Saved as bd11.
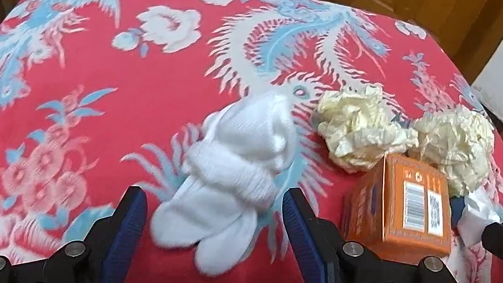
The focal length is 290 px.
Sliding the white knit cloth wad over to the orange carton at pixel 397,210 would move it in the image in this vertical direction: down.
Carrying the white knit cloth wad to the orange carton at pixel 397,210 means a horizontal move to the right in the frame.
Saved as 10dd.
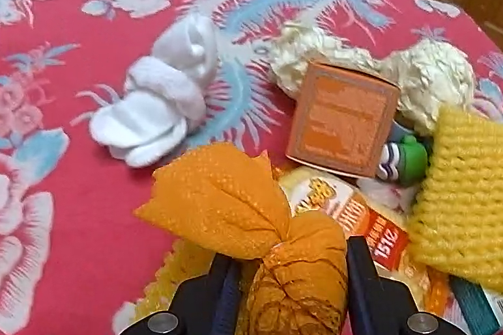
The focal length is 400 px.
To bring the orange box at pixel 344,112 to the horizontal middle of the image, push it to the left.
